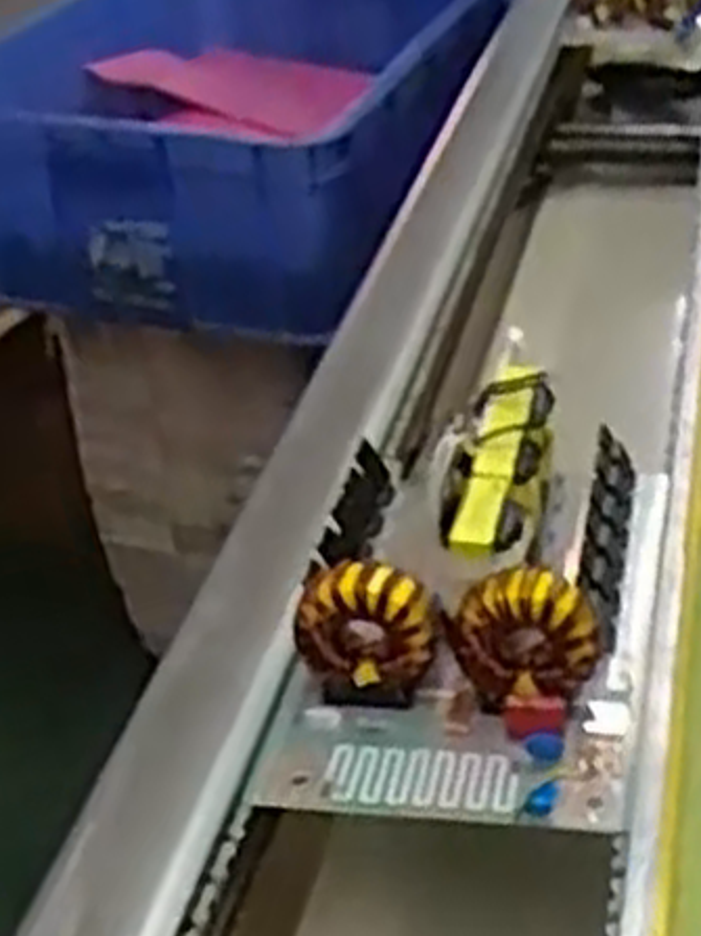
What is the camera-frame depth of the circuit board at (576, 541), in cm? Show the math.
Edge pixels: (257, 766), (627, 766)
Real size across the line of sight ≈ 14.2 cm
Size in pixels = 627 - 257 = 370 px
Focal length ≈ 1550 px
Depth = focal length · real size / size in pixels = 1550 · 14.2 / 370 = 59.5 cm
